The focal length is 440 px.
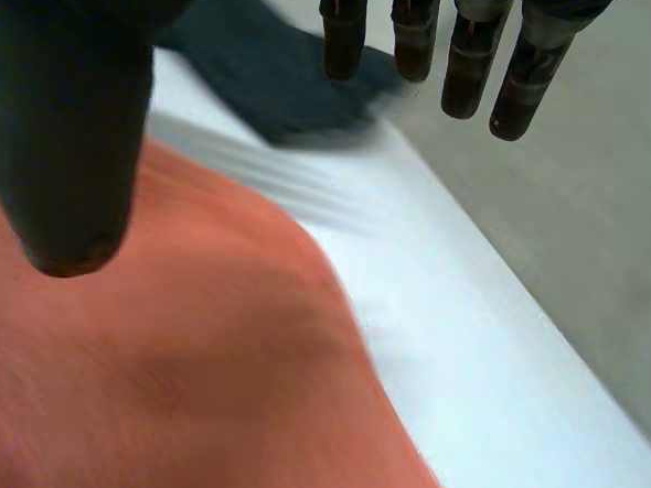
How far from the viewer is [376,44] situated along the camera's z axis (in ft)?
2.675

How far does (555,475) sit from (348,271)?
0.224m

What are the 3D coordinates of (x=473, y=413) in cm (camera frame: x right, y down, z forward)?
(11.0, 12.6, 32.2)

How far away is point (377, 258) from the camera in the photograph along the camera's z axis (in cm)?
39.9

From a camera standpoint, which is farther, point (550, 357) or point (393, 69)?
point (393, 69)

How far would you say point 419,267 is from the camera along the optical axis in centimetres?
44.3

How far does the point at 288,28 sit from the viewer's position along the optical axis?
0.519m

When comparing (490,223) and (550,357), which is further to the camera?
(490,223)

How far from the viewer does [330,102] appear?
1.741 ft

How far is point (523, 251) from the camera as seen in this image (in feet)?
2.176

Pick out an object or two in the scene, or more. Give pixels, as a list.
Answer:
- towel [177, 381]

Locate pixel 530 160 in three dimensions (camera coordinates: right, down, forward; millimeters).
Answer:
(324, -133, 682)

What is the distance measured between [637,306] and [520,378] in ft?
0.814

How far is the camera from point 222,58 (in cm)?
43.8

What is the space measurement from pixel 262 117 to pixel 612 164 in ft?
1.602

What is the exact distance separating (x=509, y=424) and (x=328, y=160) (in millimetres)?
305

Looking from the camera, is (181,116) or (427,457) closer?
(427,457)

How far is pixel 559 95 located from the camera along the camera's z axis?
665mm
